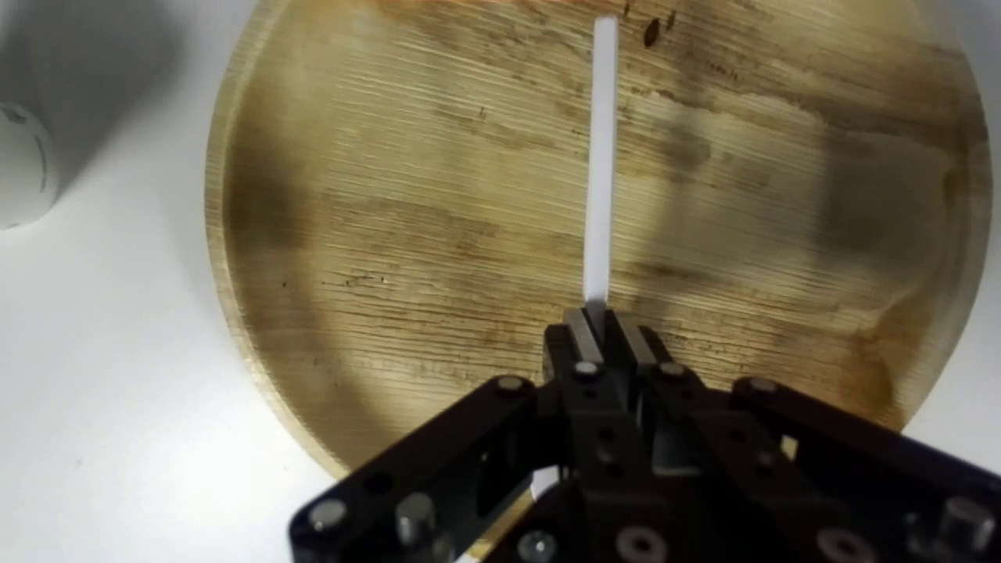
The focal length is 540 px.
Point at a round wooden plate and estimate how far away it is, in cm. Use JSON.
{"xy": [394, 202], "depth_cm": 20.8}
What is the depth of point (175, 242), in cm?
22.6
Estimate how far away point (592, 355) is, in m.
0.135
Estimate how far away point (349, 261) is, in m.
0.212
